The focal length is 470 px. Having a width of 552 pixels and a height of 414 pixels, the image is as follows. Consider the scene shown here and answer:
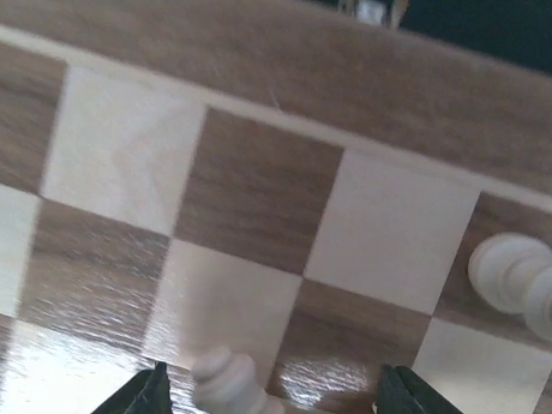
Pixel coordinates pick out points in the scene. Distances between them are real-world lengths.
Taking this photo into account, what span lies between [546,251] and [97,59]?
0.329ft

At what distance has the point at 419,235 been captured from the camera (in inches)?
4.07

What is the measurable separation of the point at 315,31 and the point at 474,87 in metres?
0.04

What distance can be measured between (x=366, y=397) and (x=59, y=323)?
74 millimetres

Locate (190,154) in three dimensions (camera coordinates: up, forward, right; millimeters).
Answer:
(11, 101, -19)

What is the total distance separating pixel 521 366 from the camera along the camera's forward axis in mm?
107

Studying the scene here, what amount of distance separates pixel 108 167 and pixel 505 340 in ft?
0.32

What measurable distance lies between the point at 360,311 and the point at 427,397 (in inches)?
1.30

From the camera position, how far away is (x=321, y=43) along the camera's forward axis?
9.8 centimetres

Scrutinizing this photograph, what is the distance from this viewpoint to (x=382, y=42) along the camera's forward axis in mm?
98

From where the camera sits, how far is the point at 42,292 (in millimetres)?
105

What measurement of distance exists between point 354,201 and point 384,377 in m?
0.04

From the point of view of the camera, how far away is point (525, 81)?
9.9 centimetres

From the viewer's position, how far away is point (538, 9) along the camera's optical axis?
12.0 centimetres

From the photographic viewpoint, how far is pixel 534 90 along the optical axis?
3.91 inches

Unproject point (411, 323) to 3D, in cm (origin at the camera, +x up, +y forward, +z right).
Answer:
(-2.6, 10.6, 3.1)

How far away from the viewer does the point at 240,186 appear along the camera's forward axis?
0.335ft

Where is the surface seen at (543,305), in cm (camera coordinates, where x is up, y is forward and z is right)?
(-1.6, 7.9, 4.5)
